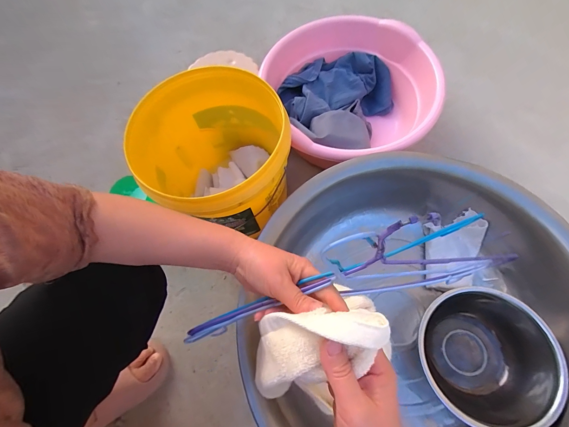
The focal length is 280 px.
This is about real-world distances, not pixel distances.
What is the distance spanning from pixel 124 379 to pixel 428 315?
0.555 metres

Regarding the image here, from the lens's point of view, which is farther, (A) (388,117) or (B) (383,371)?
(A) (388,117)

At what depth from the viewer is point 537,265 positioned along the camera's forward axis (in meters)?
0.498

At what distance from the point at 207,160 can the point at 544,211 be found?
66.9 cm

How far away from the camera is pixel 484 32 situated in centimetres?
78.6

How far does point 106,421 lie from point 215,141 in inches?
23.03

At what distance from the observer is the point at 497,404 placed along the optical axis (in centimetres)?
45.0

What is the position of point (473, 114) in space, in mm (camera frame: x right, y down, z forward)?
(520, -273, 757)

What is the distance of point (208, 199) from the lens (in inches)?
15.90

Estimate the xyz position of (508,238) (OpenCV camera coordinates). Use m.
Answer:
(0.422, 0.046, 0.518)

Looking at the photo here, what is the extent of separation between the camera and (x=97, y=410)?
1.666 ft

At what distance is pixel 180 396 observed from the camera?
548 mm

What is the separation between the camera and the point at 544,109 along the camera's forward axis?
72.4 centimetres

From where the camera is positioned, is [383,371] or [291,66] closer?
[383,371]

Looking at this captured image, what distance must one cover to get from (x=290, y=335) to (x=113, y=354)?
0.395 m

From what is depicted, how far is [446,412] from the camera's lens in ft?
1.637

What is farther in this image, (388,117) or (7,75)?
(7,75)

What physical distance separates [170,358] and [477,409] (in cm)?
56.3

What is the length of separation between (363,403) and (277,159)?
327 millimetres

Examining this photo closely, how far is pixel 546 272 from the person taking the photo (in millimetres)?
486

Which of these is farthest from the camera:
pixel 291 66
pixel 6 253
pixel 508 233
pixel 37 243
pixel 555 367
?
pixel 291 66

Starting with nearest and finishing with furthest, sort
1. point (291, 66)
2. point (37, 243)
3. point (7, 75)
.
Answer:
point (37, 243) → point (291, 66) → point (7, 75)

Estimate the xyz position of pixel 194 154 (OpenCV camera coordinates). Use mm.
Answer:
(-207, -136, 648)
